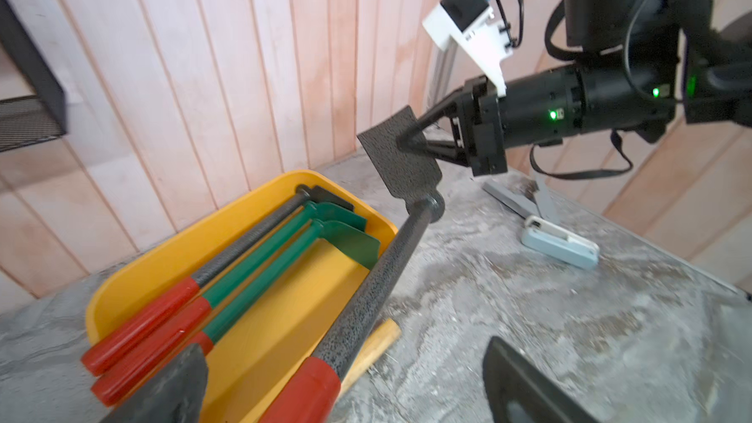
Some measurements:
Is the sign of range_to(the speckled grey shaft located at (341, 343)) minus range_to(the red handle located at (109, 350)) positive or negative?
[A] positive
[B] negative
[B]
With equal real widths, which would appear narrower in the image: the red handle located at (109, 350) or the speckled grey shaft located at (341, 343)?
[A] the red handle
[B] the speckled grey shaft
[A]
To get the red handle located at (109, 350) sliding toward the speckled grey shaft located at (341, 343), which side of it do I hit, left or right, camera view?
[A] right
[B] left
[B]
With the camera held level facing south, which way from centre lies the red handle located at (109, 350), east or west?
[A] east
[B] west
[A]
